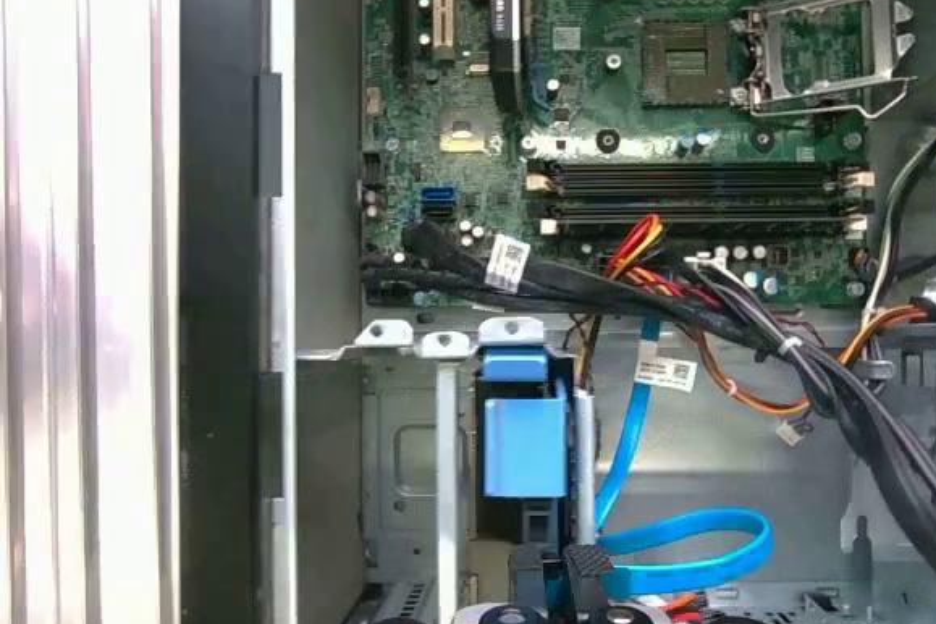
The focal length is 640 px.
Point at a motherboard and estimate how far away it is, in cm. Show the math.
Position in the image: (558, 96)
Edges: (364, 119), (864, 119)
Apparent size = 864 - 364 = 500 px
Real size ≈ 24.2 cm
Depth = focal length × real size / apparent size = 640 × 24.2 / 500 = 31.0 cm
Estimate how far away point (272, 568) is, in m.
0.161
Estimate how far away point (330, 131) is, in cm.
26.2
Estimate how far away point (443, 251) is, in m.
0.253
